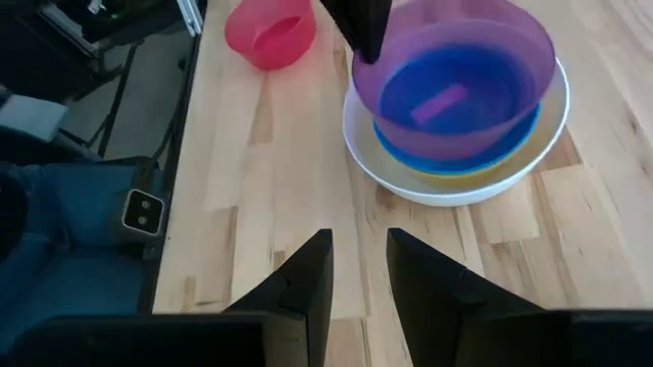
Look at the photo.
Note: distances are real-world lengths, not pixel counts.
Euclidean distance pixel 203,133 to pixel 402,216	28 cm.
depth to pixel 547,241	24 cm.
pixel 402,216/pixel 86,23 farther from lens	Pixel 86,23.
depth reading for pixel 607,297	21 cm.
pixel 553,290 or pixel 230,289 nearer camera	Pixel 553,290.
